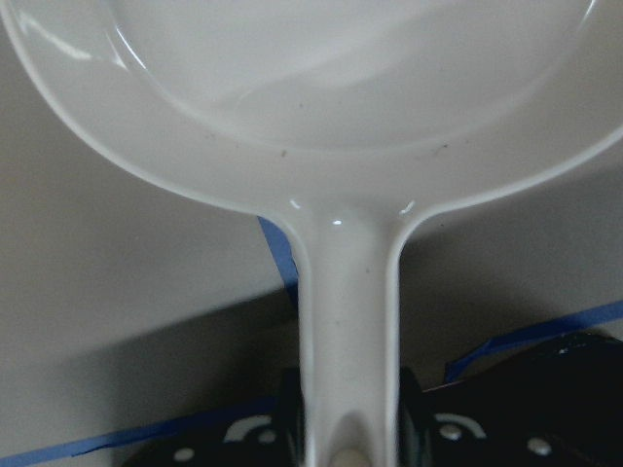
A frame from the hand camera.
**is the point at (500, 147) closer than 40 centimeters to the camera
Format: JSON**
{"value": true}

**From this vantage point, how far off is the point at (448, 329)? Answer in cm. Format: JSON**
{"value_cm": 22.5}

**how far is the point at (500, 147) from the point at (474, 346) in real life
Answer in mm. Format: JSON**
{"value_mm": 107}

